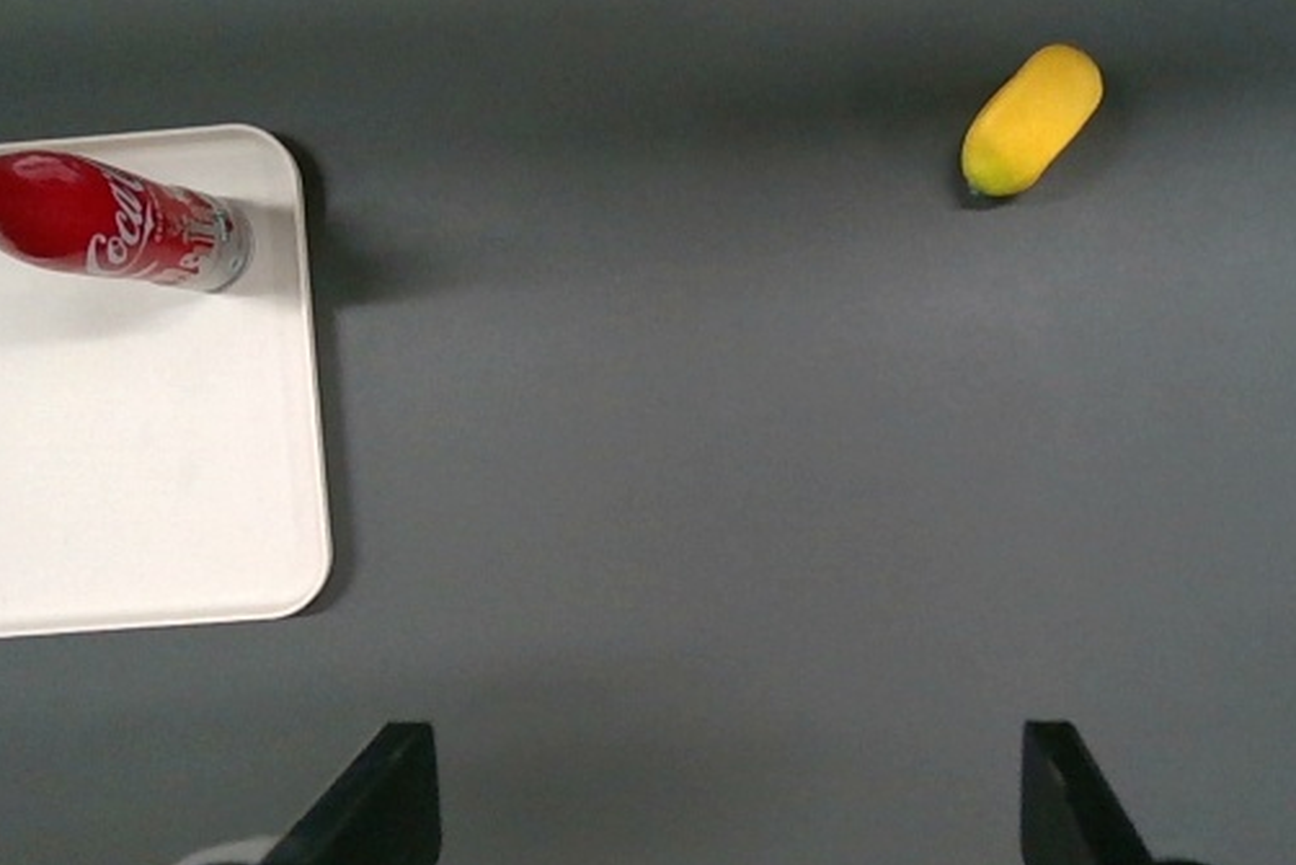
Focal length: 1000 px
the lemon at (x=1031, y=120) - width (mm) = 42
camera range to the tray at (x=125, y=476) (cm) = 54.5
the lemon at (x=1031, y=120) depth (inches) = 19.1
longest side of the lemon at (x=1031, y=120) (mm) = 87
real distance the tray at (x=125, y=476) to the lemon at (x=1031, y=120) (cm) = 52.0
